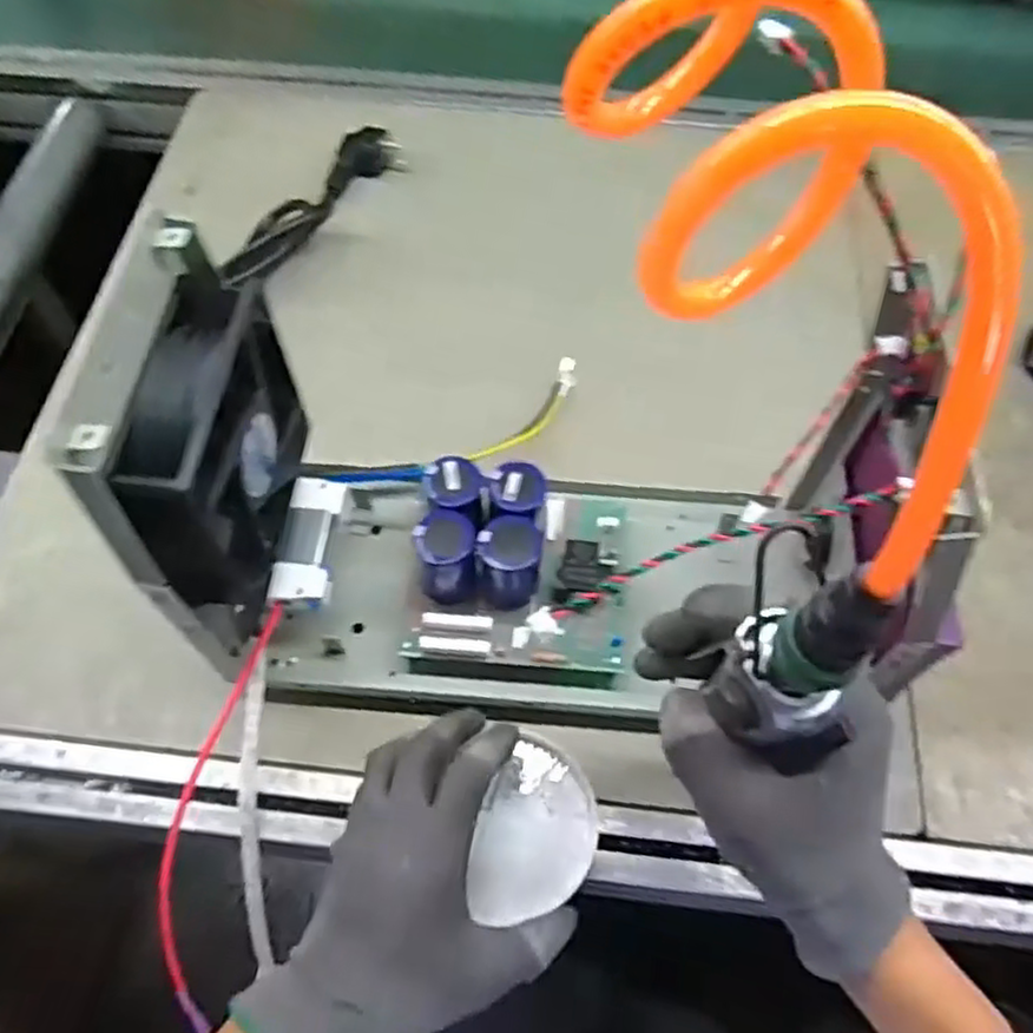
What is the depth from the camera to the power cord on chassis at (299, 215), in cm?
68.3
